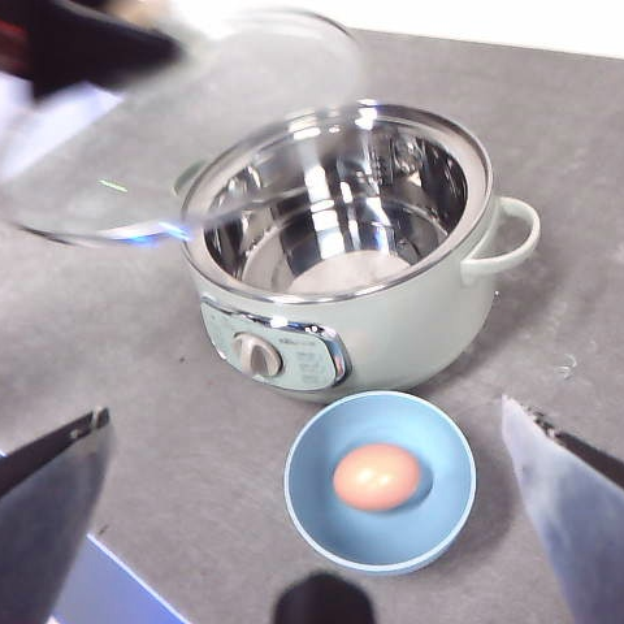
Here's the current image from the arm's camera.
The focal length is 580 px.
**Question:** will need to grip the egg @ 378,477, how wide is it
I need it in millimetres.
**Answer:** Just about 58 mm.

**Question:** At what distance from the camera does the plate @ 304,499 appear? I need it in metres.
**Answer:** About 0.387 m.

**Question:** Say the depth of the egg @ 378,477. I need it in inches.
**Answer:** 15.1 in, roughly.

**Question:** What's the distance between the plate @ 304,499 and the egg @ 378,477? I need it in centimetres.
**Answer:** roughly 5.1 cm

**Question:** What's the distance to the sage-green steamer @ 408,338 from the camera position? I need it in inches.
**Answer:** Close to 15.7 in.

